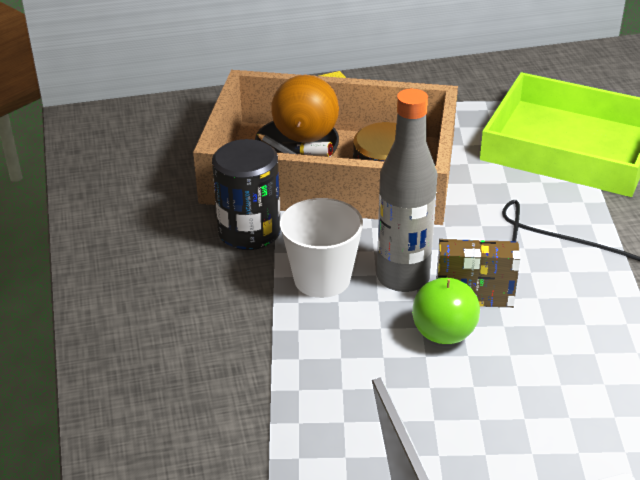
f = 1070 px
Looking at this photo, what's the depth of the bottle @ (407, 200)?
(1) 1.10 metres
(2) 2.38 metres
1
Judging by depth only, is the can @ (247, 194) nearer to the viewer than point (445, 63)?
(1) Yes
(2) No
1
How far back is point (380, 154) relative to point (476, 306), as seen by the camera?
(1) 0.24 metres
(2) 0.51 metres
1
Would you say point (458, 316) or point (620, 143) is farther from the camera?
(1) point (620, 143)
(2) point (458, 316)
1
Based on this photo, what's the distance between the can @ (247, 194) and the cup @ (321, 230)?
(1) 0.09 metres
(2) 0.39 metres
(3) 0.15 metres
(4) 0.24 metres
1
Say whether the cup @ (321, 230) is located less than 2 metres from the camera that shot this.
(1) No
(2) Yes
2
Camera distance of point (442, 157)?
(1) 1.25 metres
(2) 2.23 metres
1
Let me know the depth of point (479, 201).
(1) 1.31 metres
(2) 2.06 metres
1
